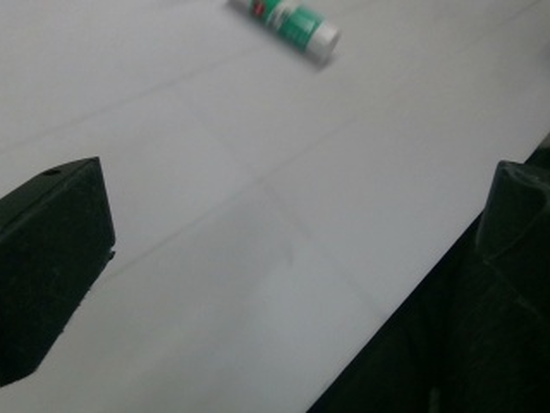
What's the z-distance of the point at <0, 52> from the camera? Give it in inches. 8.9 in.
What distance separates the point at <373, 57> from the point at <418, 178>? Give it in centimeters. 12.2 cm.
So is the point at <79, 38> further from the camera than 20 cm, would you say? Yes.
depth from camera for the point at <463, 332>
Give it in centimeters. 23.6 cm.
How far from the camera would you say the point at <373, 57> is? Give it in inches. 12.5 in.
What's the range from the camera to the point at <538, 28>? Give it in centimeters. 42.4 cm.
